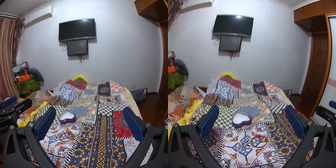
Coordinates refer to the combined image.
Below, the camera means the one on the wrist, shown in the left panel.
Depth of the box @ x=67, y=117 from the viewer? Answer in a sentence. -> The box @ x=67, y=117 appears at a camera distance of 0.425 m.
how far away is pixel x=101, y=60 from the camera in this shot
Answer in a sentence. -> The range from the camera to pixel x=101, y=60 is 1.474 m.
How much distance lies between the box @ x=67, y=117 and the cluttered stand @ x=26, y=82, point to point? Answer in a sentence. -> A string stretched from the box @ x=67, y=117 to the cluttered stand @ x=26, y=82 would measure 1.430 m.
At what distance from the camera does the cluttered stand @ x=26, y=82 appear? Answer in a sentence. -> The picture puts the cluttered stand @ x=26, y=82 at a depth of 1.335 m.
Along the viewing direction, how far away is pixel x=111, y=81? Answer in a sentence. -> From where the picture was taken, pixel x=111, y=81 is about 0.916 m away.
